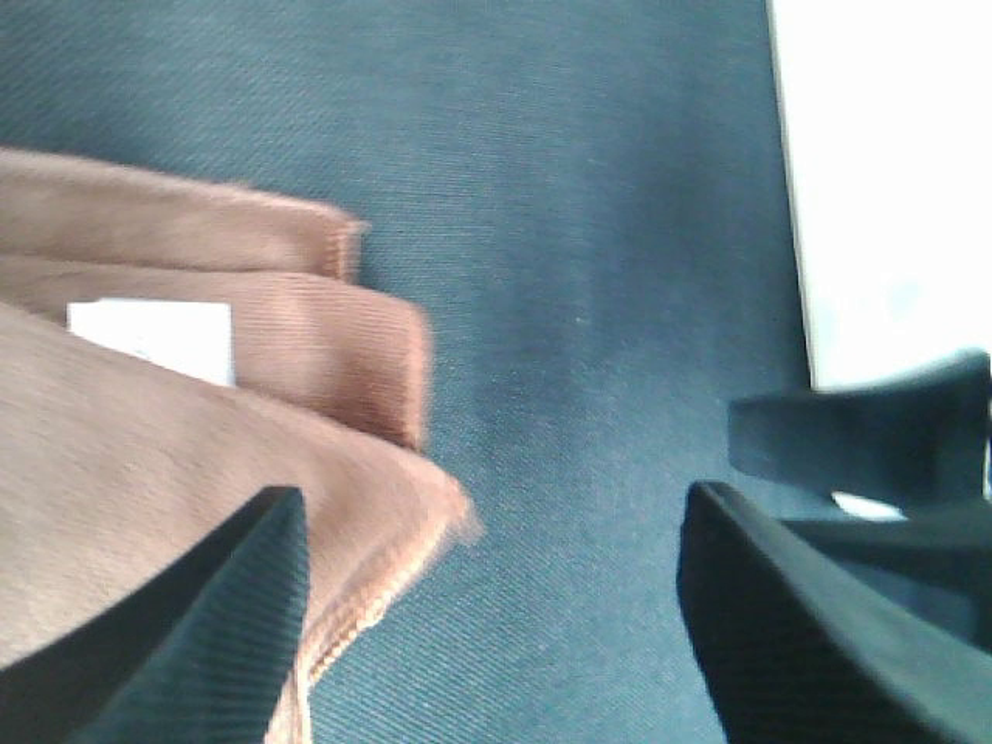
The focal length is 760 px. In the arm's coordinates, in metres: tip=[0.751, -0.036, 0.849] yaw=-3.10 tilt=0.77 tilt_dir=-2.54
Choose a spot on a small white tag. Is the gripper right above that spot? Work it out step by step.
Small white tag: at (183, 337)
Spot straight below the gripper: (226, 461)
Error right in the image ≈ -0.010 m
Error up in the image ≈ 0.032 m
Image right, in the arm's axes = (cos(yaw), sin(yaw)) = (cos(-3.10), sin(-3.10)) = (-0.999, -0.042)
Image up, in the arm's axes = (-sin(yaw), cos(yaw)) = (0.042, -0.999)
Move = error right · image right + error up · image up = -0.010 · (-0.999, -0.042) + 0.032 · (0.042, -0.999) = (0.011, -0.032) m
Goal = tip + move = (0.751, -0.036) + (0.011, -0.032) = (0.762, -0.068) m
Distance to move = √(0.011² + (-0.032)²) = 0.034 m
Lined up (within 0.02 m)? 0.034 ≥ 0.02, so no
